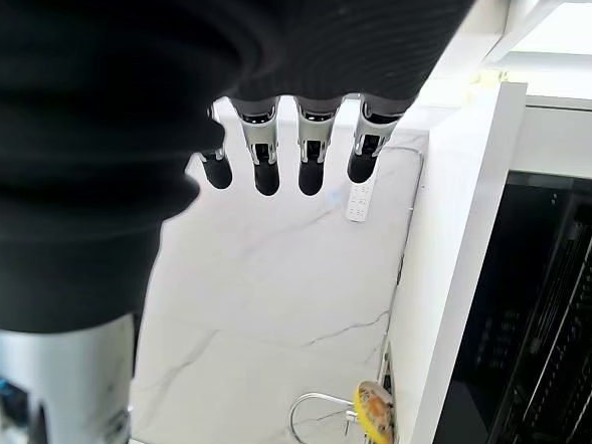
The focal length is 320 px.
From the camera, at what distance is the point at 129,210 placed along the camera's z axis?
0.205 ft

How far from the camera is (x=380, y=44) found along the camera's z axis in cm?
7.1

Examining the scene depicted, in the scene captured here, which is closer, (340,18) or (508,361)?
(340,18)

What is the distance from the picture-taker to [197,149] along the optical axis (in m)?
0.070

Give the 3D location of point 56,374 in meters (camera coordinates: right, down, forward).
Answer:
(-0.051, 0.033, 0.065)

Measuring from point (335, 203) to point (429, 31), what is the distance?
106.0 cm

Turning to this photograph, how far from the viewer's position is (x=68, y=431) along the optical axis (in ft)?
0.228

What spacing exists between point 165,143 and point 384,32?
0.050 meters

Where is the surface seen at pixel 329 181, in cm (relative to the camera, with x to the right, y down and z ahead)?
(11.4, -14.0, 111.1)

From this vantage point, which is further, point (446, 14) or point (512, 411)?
point (512, 411)

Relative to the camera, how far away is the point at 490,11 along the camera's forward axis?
0.650 m

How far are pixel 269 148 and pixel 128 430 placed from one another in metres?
0.116

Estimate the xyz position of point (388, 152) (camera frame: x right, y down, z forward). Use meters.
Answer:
(0.294, -0.222, 1.034)

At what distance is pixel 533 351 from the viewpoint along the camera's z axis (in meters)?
0.595

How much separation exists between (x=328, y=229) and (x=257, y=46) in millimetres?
1094

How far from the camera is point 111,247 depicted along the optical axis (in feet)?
0.212

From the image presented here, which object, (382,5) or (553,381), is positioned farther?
(553,381)

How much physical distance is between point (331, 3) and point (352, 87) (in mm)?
26

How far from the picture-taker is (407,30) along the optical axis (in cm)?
6.7

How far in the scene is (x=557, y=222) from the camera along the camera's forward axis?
532 millimetres

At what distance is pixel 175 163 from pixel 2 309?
0.148 ft
